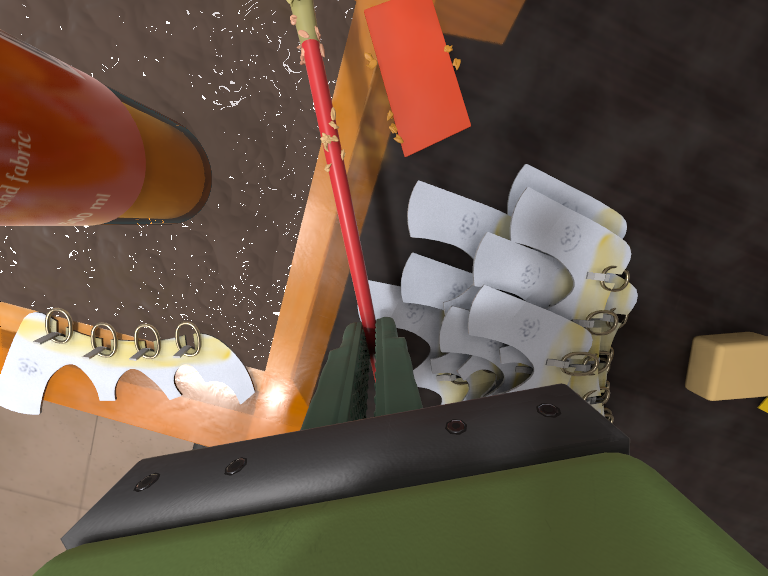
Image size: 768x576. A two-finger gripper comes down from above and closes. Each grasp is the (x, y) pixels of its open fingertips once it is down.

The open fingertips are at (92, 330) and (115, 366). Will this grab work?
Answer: Yes

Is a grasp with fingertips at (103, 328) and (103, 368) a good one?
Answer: Yes

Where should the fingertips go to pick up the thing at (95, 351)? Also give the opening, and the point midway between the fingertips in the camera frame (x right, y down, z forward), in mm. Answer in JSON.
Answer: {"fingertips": [[100, 362], [105, 334]], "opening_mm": 25, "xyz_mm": [-223, 48, 223]}

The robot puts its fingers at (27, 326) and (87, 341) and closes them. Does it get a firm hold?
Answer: Yes

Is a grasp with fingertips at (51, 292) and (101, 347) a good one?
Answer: No

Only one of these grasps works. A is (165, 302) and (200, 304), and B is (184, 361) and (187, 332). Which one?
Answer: B

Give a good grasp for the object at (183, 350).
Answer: [[167, 356], [203, 331]]

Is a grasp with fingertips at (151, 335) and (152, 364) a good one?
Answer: Yes

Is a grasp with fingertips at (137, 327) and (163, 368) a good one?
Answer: Yes

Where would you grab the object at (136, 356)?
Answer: [[129, 347], [165, 346]]

